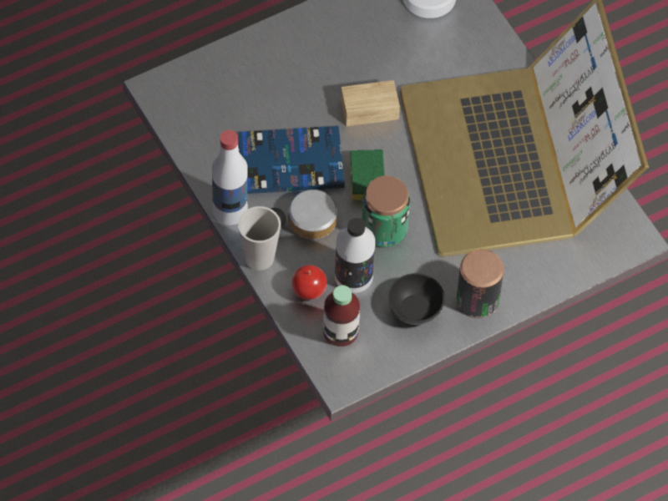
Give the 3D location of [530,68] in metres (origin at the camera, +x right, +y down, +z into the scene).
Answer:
(0.352, -0.327, 5.345)

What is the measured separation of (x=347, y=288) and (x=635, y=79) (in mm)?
1711

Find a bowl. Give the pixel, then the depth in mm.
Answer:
[416, 298], 5105 mm

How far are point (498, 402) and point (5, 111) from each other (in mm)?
1255

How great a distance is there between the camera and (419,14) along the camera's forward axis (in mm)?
5406

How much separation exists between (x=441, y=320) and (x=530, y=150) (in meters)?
0.376

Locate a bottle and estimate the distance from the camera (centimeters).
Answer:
[355,256], 501.2 centimeters

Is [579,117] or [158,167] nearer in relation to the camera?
[579,117]

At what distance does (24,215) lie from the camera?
6283 mm

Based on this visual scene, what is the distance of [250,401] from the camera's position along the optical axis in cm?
606.6

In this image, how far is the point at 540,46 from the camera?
653.7 cm

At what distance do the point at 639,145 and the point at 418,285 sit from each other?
1.461 ft

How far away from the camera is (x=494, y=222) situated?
5.178 m

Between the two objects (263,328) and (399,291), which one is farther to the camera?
(263,328)

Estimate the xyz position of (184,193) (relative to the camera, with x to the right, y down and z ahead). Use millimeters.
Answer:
(-316, -121, 6321)

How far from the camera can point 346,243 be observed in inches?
197.11

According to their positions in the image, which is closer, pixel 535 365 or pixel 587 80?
pixel 587 80

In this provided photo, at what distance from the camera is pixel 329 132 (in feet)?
17.276

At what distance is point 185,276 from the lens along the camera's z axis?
6215 mm
